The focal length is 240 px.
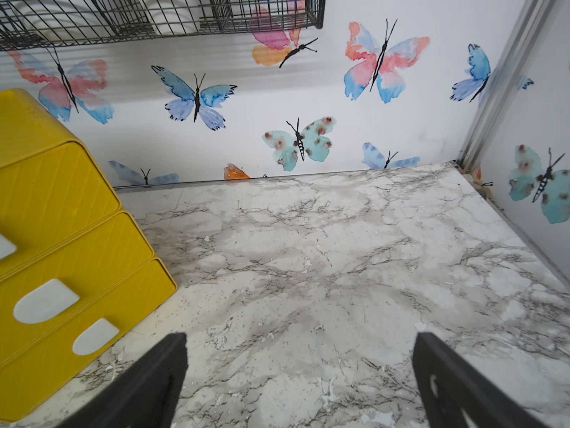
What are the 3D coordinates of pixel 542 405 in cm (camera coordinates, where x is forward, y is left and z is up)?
(23.2, -26.0, -18.0)

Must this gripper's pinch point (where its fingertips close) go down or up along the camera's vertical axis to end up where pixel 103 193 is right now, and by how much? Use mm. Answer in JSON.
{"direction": "up", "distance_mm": 67}

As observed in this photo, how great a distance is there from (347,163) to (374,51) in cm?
20.3

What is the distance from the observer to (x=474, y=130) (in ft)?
1.615

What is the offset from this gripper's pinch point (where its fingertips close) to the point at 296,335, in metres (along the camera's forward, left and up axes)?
(0.203, -0.011, -0.090)

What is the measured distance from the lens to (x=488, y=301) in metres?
0.307

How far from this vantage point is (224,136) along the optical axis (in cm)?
49.7

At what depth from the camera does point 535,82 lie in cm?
39.2

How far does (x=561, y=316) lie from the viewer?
0.286 meters

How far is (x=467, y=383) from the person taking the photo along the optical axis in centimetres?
6.6

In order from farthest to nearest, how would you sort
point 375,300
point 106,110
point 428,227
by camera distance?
point 106,110
point 428,227
point 375,300

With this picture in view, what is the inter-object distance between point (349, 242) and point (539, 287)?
257 mm

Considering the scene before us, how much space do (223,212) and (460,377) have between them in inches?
16.93

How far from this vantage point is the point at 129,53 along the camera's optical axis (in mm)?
409

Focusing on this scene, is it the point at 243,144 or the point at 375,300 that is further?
the point at 243,144

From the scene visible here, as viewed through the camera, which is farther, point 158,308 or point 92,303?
point 158,308

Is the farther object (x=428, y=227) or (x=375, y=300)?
(x=428, y=227)

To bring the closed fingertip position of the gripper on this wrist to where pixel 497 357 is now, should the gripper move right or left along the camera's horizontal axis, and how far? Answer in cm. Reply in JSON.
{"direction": "right", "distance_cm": 23.7}

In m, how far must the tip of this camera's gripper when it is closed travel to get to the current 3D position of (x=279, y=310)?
0.237

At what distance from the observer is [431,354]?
0.271 ft

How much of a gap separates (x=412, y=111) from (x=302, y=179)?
10.04 inches

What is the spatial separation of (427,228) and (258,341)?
12.47 inches

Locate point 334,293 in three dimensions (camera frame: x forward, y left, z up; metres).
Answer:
(0.331, -0.070, -0.103)

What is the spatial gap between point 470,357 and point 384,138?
15.19 inches

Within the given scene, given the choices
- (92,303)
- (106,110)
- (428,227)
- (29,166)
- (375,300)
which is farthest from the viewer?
(106,110)

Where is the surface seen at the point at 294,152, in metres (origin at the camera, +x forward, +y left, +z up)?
(0.521, -0.021, 0.124)

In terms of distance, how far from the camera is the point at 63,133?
0.660 feet
